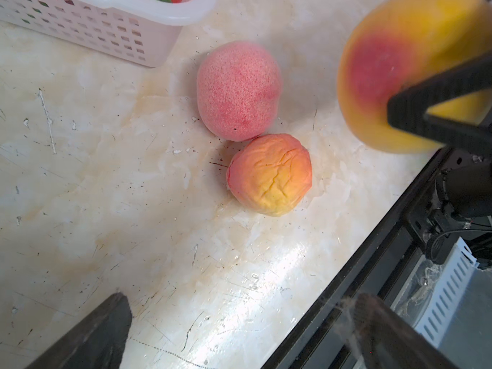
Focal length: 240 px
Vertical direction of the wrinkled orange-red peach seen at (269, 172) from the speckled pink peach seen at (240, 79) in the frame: down
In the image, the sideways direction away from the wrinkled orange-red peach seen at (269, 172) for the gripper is left.
